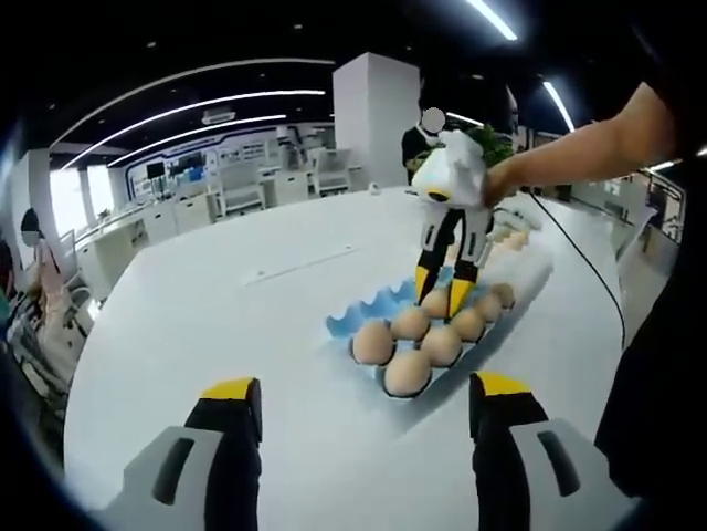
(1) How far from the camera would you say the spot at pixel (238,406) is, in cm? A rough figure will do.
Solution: 7 cm
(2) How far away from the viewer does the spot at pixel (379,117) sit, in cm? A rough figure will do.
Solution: 267 cm
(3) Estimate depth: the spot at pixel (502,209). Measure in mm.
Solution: 697 mm
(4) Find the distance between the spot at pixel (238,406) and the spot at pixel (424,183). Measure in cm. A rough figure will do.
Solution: 24 cm
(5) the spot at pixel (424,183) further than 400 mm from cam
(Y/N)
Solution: N
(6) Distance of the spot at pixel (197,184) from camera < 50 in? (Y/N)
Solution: N
